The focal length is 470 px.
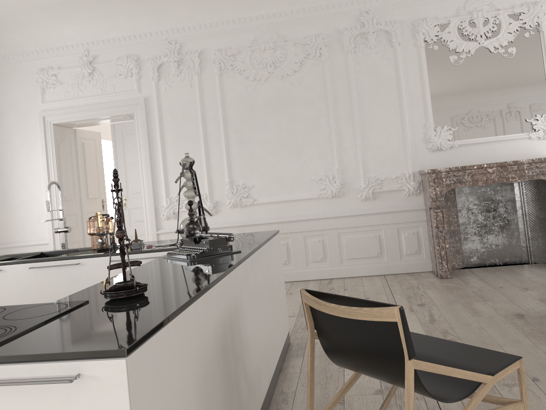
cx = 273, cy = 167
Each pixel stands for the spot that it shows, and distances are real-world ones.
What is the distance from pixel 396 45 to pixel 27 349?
5.52 metres

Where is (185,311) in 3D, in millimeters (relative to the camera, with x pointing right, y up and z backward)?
(-281, -465, -1522)

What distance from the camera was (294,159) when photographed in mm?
6052

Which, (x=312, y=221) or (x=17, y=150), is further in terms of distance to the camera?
(x=17, y=150)

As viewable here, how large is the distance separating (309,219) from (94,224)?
2.94m

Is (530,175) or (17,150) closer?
(530,175)

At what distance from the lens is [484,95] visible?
18.8ft

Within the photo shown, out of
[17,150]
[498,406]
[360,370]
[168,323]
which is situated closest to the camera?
[168,323]

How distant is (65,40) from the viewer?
21.4ft

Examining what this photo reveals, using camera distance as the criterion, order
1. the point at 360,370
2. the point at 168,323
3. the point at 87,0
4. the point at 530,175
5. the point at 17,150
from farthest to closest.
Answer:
the point at 17,150 > the point at 87,0 > the point at 530,175 > the point at 360,370 > the point at 168,323

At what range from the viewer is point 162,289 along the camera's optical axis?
5.91 feet

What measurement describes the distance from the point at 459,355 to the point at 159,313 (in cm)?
141

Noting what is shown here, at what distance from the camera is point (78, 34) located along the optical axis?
21.3 feet

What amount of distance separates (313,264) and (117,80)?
3601mm

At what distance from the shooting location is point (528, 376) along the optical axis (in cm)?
270

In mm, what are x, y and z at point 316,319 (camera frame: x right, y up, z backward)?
(190, -664, -2057)

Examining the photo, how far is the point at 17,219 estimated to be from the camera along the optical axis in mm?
6613

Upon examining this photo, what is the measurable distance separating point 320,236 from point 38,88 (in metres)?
4.41

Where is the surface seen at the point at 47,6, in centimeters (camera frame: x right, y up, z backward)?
(-289, 206, -604)

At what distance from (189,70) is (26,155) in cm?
262

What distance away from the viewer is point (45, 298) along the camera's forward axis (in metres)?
3.34

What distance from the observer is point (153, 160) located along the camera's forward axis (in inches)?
249
